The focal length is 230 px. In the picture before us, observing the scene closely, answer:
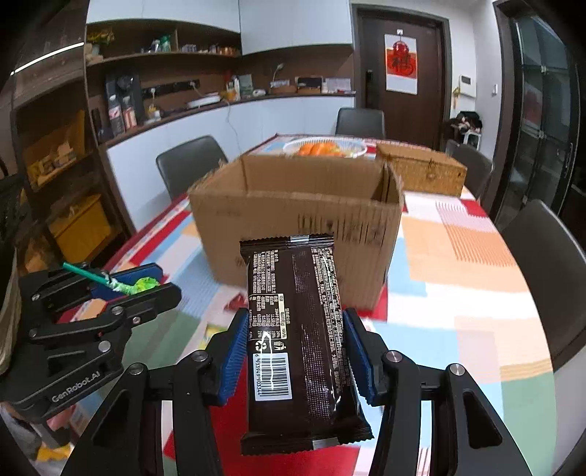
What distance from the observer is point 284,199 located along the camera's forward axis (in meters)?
0.199

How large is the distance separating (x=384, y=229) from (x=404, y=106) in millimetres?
2421

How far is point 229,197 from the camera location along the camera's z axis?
21.5 centimetres

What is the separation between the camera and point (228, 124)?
145.1 centimetres

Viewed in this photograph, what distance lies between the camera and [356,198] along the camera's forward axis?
0.325 metres

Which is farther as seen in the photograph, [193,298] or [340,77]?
[340,77]

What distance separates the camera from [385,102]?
1829 millimetres

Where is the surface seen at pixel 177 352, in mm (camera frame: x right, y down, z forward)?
(-150, 127, 238)

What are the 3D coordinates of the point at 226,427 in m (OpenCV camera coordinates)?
(-0.071, 0.178, 0.170)

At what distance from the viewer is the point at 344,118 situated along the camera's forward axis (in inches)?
58.80

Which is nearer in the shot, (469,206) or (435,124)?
(469,206)

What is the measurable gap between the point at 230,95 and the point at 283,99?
489 millimetres

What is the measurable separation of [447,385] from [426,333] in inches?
8.54

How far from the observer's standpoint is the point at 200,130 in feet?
3.939

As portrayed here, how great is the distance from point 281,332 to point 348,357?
0.035 m

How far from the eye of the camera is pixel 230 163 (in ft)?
1.014

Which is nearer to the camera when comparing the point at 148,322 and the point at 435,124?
the point at 148,322

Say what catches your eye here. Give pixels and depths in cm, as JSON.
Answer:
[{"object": "wicker case", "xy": [421, 168], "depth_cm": 48.8}, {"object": "dark brown snack packet", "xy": [299, 330], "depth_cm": 10.7}, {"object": "fruit bowl", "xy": [324, 148], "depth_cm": 62.9}, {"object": "lollipop", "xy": [145, 284], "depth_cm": 12.6}]
